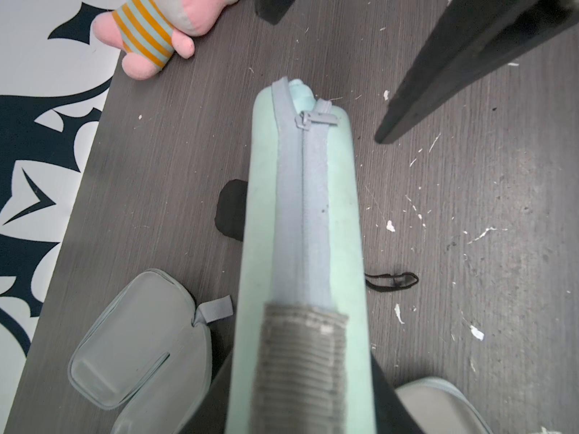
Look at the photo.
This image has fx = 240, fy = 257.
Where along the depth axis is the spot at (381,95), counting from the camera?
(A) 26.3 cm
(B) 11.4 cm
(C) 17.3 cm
A
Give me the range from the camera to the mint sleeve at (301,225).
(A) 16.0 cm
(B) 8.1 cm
B
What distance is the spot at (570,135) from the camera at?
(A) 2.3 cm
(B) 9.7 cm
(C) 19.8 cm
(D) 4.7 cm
C
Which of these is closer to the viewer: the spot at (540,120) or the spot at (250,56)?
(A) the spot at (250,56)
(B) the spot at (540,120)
B
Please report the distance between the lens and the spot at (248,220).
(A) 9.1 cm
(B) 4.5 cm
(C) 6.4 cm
A
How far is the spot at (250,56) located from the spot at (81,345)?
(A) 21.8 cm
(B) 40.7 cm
B
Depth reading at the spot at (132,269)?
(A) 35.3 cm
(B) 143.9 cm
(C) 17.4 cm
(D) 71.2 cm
A
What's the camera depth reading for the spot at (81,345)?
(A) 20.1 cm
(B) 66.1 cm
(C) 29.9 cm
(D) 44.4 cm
C
